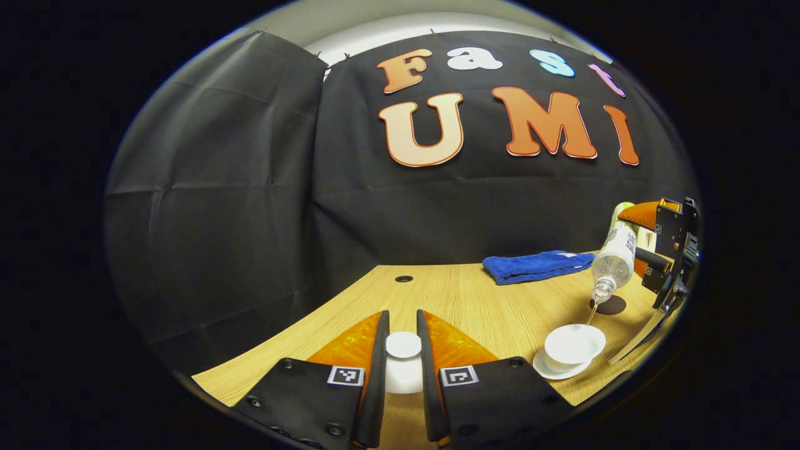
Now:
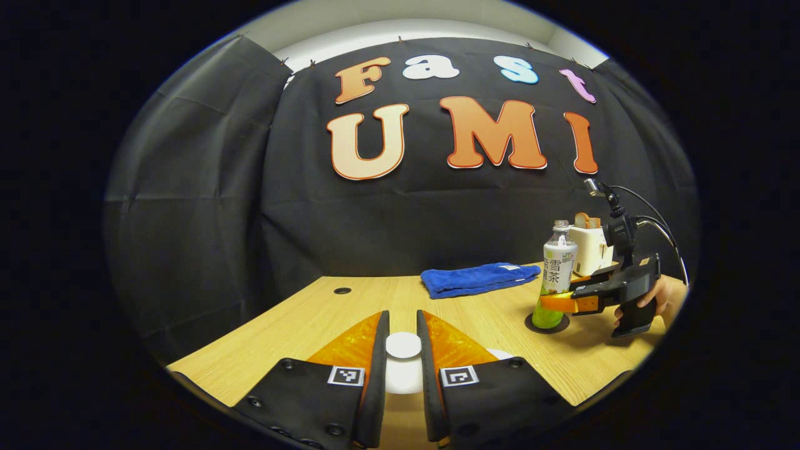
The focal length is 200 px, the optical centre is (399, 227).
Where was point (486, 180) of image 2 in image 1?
[544, 168]
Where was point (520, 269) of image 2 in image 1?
[578, 256]
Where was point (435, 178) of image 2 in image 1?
[496, 165]
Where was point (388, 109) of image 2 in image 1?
[441, 98]
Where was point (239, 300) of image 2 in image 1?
[292, 292]
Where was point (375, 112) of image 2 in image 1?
[428, 101]
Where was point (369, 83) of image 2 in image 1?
[416, 73]
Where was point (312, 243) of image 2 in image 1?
[371, 231]
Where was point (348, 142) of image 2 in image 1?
[404, 130]
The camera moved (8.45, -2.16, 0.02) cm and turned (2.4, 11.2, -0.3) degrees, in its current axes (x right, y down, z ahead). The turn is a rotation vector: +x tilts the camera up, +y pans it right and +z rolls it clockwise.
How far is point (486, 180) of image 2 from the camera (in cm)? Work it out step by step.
In image 1: (544, 168)
Lens distortion: too large to triangulate
Depth by eye ≈ 61.8 cm
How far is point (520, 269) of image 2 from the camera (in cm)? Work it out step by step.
In image 1: (578, 256)
Lens distortion: too large to triangulate
Depth by eye ≈ 54.4 cm
